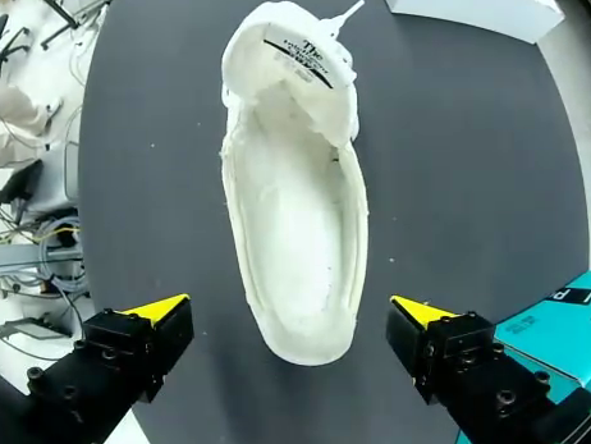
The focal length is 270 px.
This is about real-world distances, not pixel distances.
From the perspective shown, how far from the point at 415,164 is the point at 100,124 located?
1.119 ft

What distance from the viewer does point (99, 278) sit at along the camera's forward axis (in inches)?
9.17

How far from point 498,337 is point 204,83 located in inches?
15.92

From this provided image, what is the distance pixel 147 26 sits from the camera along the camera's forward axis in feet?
0.780

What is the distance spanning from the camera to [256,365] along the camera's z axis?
23.2cm

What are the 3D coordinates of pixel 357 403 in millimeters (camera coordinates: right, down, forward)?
(65, 191, 232)

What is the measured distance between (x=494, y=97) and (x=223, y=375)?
436 mm

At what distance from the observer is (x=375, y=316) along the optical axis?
233 millimetres

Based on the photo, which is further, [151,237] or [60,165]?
[60,165]

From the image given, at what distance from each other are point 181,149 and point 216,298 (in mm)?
144

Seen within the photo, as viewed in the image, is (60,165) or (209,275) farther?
(60,165)

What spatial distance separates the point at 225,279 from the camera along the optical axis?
9.17 inches

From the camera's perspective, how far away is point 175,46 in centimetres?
23.7

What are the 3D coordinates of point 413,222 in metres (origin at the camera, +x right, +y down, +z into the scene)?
(0.110, 0.001, 0.235)

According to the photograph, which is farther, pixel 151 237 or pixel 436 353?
pixel 151 237

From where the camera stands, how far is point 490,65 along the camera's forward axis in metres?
0.240

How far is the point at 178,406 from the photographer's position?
0.231m
